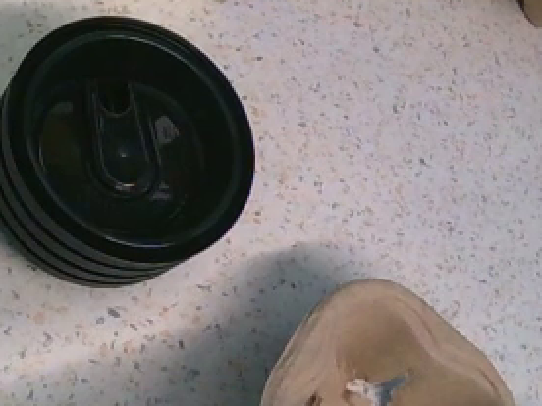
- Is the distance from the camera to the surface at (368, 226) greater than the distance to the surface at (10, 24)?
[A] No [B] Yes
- B
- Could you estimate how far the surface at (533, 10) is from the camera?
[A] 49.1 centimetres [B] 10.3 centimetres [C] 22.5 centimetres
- A
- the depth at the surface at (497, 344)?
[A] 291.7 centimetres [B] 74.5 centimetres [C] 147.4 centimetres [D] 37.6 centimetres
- D
